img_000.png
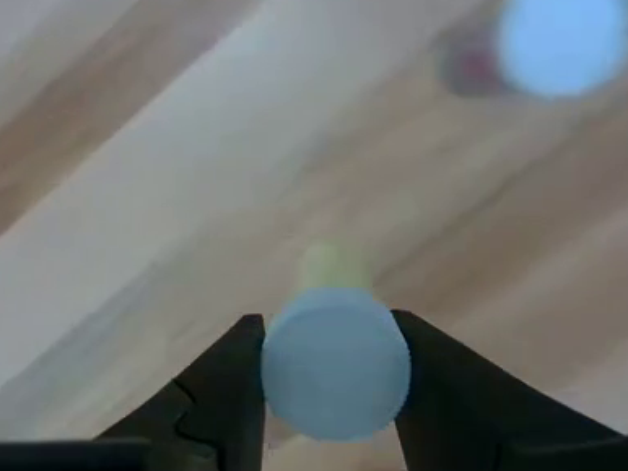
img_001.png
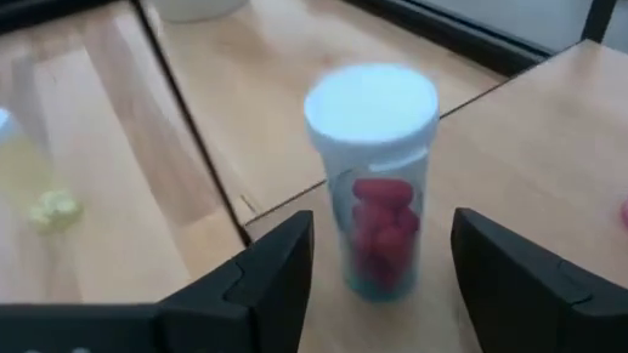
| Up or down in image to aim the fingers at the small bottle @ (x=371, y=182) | Up. |
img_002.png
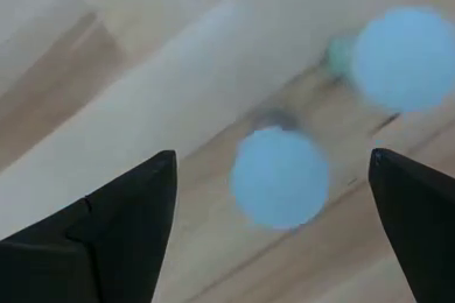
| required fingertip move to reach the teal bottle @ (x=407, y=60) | Right by 3 cm, then up by 3 cm, then back by 0 cm. |
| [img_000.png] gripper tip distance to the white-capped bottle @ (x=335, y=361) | 2 cm. |
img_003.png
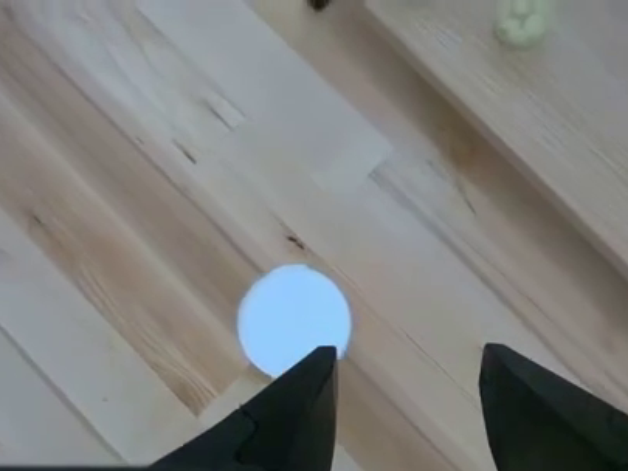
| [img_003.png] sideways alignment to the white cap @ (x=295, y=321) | Left by 4 cm. |
